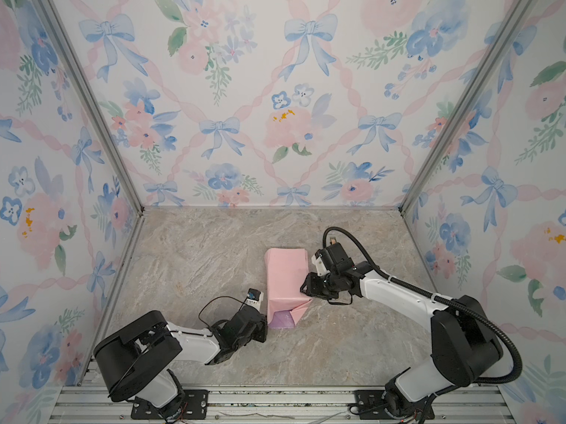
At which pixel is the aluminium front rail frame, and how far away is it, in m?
(62, 406), 0.768 m
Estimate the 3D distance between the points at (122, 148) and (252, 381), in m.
0.932
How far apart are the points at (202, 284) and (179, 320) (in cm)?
14.9
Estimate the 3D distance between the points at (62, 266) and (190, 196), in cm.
58.9
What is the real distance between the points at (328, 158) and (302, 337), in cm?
67.8
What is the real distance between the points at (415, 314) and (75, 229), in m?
0.919
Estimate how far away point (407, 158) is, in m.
1.094
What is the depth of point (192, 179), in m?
1.167
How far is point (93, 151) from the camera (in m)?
0.943
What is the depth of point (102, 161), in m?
1.007
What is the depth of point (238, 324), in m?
0.685
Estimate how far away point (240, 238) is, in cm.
114.0
